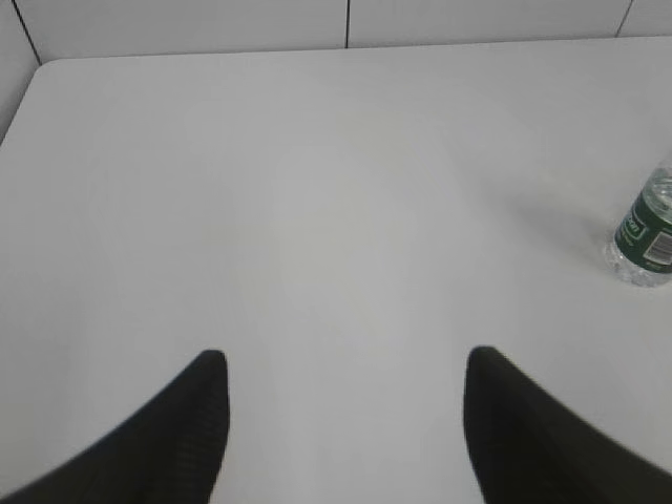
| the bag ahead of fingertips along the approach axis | Bag not found. |
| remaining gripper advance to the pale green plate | No pale green plate in this image. |
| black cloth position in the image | No black cloth in this image. |
